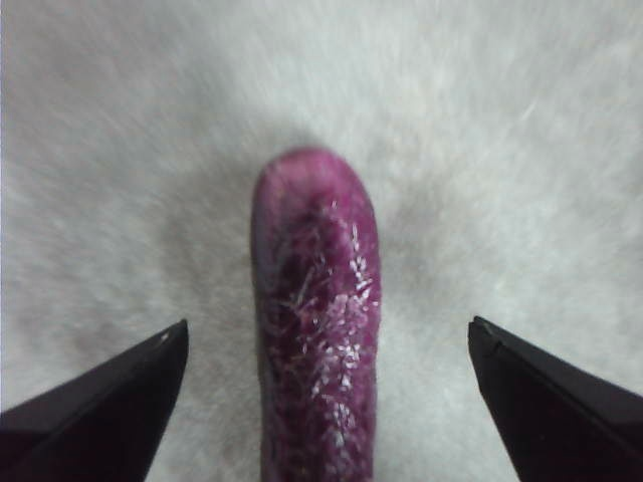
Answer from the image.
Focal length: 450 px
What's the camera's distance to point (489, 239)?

Point (489, 239) sits about 17.8 cm away.

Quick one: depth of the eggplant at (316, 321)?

About 14.0 cm from the camera.

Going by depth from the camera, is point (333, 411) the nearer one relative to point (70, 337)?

Yes

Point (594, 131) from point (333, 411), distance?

About 14.7 cm apart.

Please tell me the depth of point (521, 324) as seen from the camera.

17.5 cm or so.

